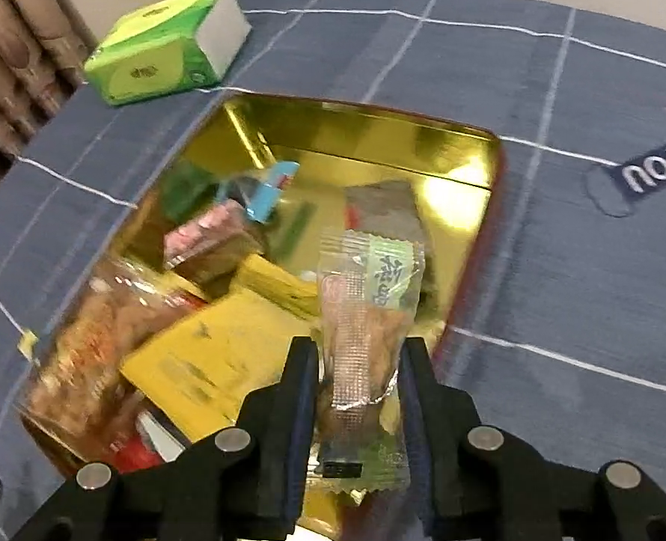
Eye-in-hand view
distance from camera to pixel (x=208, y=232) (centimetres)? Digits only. 23.9
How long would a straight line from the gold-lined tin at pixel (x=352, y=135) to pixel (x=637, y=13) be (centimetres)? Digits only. 27.8
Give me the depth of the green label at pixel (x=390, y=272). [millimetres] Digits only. 129
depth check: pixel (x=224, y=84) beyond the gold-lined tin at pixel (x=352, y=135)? Yep
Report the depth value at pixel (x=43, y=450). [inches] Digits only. 7.1
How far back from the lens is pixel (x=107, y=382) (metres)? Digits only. 0.184
